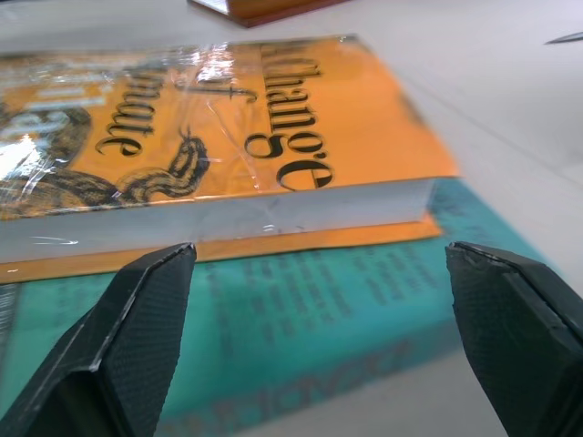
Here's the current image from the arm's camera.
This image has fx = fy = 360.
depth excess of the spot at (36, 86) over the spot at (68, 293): 7cm
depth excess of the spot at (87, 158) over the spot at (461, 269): 6cm
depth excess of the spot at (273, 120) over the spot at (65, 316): 4cm
